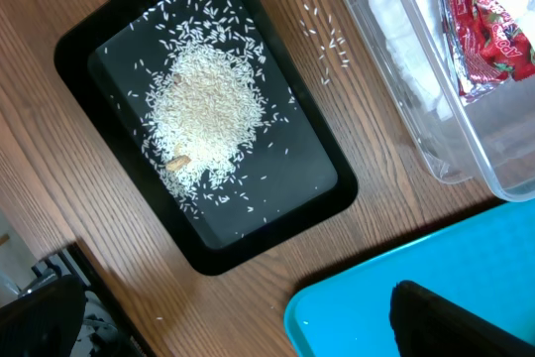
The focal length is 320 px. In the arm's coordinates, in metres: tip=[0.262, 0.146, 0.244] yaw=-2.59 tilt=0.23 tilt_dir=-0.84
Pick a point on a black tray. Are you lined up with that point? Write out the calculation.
Black tray: at (307, 189)
Spot straight below the gripper: (249, 157)
Error right in the image ~ 0.063 m
Error up in the image ~ -0.034 m
Image right, in the arm's axes = (cos(yaw), sin(yaw)) = (cos(-2.59), sin(-2.59)) = (-0.852, -0.524)
Image up, in the arm's axes = (-sin(yaw), cos(yaw)) = (0.524, -0.852)
Move = error right * image right + error up * image up = 0.063 * (-0.852, -0.524) + (-0.034) * (0.524, -0.852) = (-0.071, -0.004) m
New position = tip + move = (0.262, 0.146) + (-0.071, -0.004) = (0.191, 0.142) m
Distance to move = sqrt((-0.071)**2 + (-0.004)**2) = 0.071 m
Lined up (within 0.02 m)? 0.071 >= 0.02, so no
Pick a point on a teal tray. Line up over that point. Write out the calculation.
Teal tray: at (482, 262)
Spot straight below the gripper: (249, 157)
Error right in the image ~ 0.260 m
Error up in the image ~ -0.113 m
Image right, in the arm's axes = (cos(yaw), sin(yaw)) = (cos(-2.59), sin(-2.59)) = (-0.852, -0.524)
Image up, in the arm's axes = (-sin(yaw), cos(yaw)) = (0.524, -0.852)
Move = error right * image right + error up * image up = 0.260 * (-0.852, -0.524) + (-0.113) * (0.524, -0.852) = (-0.281, -0.040) m
New position = tip + move = (0.262, 0.146) + (-0.281, -0.040) = (-0.019, 0.106) m
Distance to move = sqrt((-0.281)**2 + (-0.040)**2) = 0.284 m
Lined up to begin with (within 0.02 m)? 0.284 >= 0.02, so no
